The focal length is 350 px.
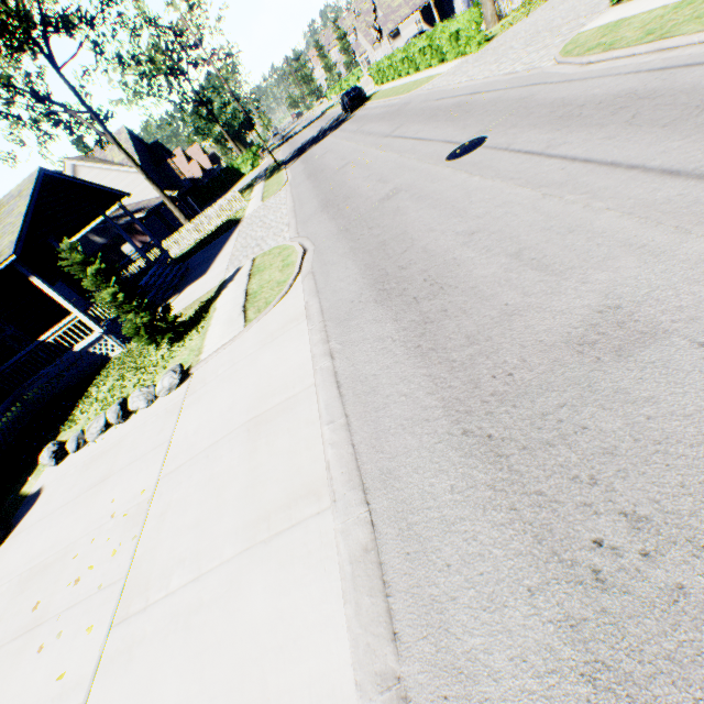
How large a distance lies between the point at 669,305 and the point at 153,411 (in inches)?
362

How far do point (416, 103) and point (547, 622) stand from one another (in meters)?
21.4

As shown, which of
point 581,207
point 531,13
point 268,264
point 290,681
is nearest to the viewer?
point 290,681

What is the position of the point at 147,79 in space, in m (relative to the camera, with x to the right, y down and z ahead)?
(-25.14, -33.55, 43.38)

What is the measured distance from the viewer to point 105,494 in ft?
21.7

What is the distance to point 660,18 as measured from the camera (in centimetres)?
827

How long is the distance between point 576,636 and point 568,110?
31.2 feet

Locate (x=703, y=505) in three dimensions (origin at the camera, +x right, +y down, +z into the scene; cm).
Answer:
(226, 99, 227)

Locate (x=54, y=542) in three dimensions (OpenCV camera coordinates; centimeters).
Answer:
(-538, 345, 636)

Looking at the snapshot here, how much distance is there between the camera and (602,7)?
12109 mm

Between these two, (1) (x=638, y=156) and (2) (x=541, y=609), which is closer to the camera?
(2) (x=541, y=609)

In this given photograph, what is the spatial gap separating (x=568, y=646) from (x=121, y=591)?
16.7 feet

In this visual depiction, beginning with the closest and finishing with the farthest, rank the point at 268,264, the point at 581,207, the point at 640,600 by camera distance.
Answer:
1. the point at 640,600
2. the point at 581,207
3. the point at 268,264

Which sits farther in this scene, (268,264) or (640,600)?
(268,264)

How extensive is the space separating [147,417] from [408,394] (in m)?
6.67

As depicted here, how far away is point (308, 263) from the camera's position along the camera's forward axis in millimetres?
9609

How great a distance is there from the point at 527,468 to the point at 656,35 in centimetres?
1054

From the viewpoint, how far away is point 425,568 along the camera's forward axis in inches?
113

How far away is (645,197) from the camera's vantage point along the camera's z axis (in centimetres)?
452

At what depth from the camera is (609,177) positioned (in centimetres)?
520

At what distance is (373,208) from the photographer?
394 inches

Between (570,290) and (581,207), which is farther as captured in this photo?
(581,207)

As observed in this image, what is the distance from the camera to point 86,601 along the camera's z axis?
4797 millimetres
